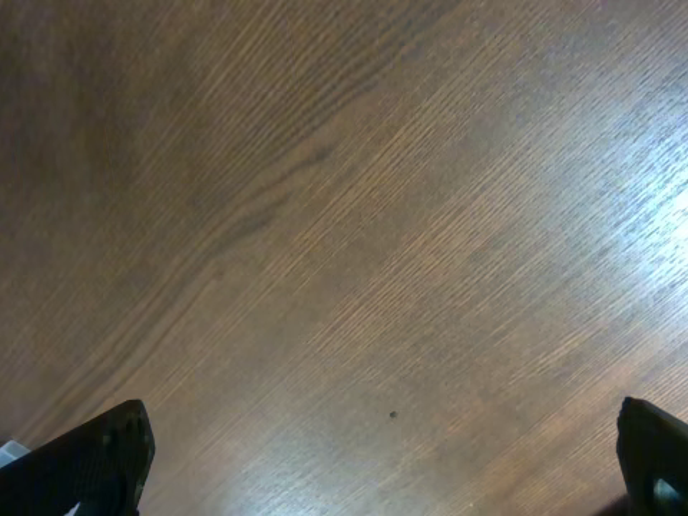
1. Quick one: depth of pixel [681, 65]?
8.7 in.
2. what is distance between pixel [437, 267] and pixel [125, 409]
8.0 in.
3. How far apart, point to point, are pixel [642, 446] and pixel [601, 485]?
11.5 in.
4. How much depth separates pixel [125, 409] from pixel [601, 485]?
8.6 in.
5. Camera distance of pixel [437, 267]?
10.6 in.
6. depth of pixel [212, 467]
13.2 in.
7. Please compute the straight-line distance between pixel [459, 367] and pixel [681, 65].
8.0 in.
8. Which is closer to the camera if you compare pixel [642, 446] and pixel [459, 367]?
Pixel [642, 446].
